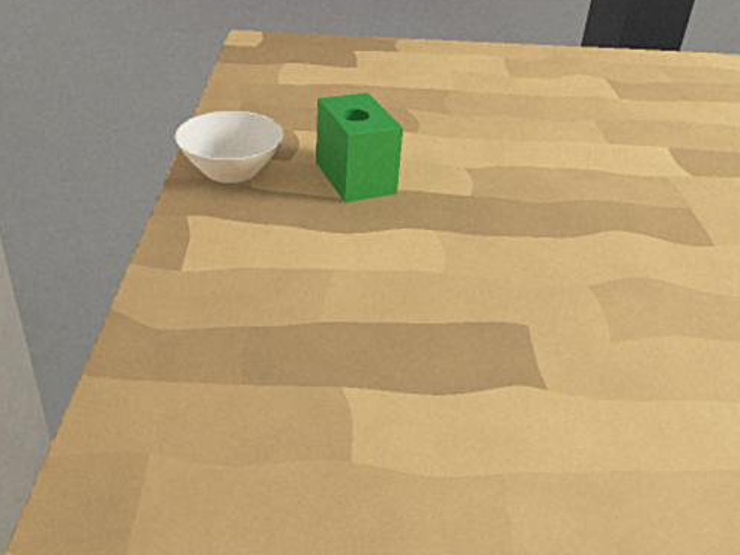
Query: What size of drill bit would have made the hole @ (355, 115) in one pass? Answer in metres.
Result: 0.02 meters.
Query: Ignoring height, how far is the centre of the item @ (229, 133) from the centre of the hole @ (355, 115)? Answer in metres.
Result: 0.10 meters.
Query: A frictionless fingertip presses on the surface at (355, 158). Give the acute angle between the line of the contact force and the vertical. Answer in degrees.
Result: 90 degrees.
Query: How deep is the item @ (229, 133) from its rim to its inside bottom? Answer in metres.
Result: 0.03 meters.
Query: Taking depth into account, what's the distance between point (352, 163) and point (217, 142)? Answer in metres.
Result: 0.14 meters.
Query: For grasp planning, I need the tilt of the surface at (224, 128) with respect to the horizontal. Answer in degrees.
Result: 58 degrees.
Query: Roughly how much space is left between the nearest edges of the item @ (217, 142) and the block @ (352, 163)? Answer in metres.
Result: 0.03 meters.
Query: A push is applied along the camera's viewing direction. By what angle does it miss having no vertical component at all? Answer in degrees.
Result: 38 degrees.
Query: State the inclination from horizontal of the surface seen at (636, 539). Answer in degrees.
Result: 0 degrees.
